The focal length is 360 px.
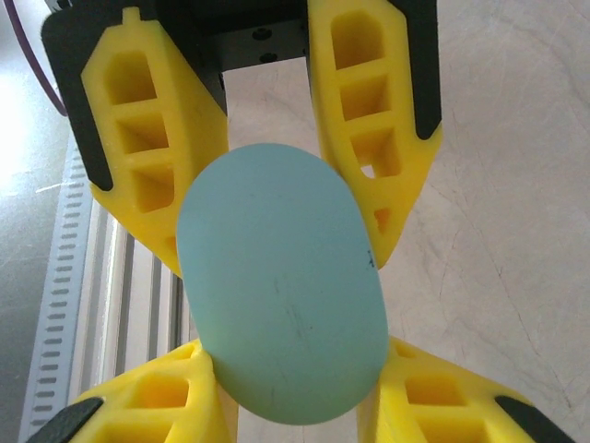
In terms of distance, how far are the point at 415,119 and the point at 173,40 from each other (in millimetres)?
58

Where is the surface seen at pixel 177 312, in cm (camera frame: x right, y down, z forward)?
(-9.8, 7.7, 31.3)

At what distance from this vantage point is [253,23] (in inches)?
4.43

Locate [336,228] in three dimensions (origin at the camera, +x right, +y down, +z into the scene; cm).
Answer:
(0.9, 0.1, 7.1)

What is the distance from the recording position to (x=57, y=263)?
350mm

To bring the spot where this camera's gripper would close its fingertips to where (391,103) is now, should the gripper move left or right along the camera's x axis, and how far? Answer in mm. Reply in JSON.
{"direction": "right", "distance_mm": 20}

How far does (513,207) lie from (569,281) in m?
0.07

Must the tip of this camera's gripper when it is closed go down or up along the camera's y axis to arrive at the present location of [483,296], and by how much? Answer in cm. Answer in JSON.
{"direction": "down", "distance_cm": 2.2}

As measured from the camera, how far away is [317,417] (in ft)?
0.24

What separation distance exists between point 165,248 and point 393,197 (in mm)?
56

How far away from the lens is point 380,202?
8.3 cm

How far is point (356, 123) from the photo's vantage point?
0.08 metres

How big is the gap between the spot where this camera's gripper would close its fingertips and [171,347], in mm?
243

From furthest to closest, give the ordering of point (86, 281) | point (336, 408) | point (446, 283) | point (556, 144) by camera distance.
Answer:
point (86, 281)
point (556, 144)
point (446, 283)
point (336, 408)

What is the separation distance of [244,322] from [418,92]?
0.198 ft

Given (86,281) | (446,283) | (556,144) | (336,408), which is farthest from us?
(86,281)

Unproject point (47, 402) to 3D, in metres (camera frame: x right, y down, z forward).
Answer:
(-0.209, 0.155, 0.308)

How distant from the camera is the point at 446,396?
0.213 ft

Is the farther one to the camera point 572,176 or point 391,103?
point 572,176

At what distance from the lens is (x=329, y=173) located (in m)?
0.07

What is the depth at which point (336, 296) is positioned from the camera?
0.07 m

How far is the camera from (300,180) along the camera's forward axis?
2.85 inches

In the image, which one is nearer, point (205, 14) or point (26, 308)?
point (205, 14)

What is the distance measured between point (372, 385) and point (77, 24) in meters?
0.10

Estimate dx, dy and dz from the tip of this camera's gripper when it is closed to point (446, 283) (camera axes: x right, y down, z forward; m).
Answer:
(0.122, 0.013, 0.193)

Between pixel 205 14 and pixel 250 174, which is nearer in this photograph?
pixel 250 174

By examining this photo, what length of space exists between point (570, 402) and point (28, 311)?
45.5cm
